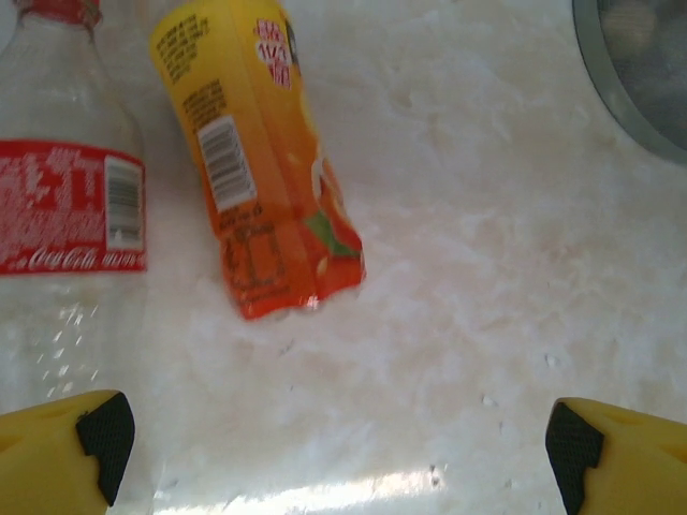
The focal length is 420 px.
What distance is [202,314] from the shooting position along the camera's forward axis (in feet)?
0.684

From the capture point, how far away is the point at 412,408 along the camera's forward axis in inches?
9.35

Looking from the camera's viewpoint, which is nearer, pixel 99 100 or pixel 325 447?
pixel 99 100

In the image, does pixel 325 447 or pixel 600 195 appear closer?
pixel 325 447

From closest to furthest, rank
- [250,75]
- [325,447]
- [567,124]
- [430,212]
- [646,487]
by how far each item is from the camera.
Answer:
[646,487] → [250,75] → [325,447] → [430,212] → [567,124]

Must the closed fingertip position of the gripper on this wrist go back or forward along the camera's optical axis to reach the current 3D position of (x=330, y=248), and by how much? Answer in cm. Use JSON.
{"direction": "forward", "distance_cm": 7.1}

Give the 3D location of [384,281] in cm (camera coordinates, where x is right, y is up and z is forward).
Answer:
(2.7, -1.1, 23.6)

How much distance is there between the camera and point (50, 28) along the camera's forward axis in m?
0.160

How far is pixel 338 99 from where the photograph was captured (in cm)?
23.2

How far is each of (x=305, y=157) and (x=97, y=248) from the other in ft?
0.271

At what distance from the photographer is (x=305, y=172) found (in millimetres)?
164

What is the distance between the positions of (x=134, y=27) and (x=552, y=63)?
250mm

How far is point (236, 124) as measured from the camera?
0.159 m

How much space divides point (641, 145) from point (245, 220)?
28.6 cm

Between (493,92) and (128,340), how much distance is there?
0.819 feet

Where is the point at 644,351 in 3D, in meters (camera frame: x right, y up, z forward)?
(0.211, -0.062, 0.286)

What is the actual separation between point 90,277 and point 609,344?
0.302m

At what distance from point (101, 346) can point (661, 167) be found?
371 mm

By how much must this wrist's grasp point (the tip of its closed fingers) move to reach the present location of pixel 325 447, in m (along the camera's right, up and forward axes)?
(-0.006, -0.065, 0.129)

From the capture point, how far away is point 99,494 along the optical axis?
0.083m

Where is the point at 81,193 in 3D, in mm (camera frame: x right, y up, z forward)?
(-88, 23, 144)

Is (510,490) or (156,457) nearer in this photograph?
(156,457)

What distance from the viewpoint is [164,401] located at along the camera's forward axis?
202mm

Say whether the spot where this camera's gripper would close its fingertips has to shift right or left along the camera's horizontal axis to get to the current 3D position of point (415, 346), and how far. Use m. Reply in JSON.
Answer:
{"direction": "right", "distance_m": 0.044}

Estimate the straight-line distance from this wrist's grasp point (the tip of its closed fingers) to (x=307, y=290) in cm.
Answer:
7.0

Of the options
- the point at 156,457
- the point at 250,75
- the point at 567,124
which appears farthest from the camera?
the point at 567,124

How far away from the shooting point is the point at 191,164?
0.210 meters
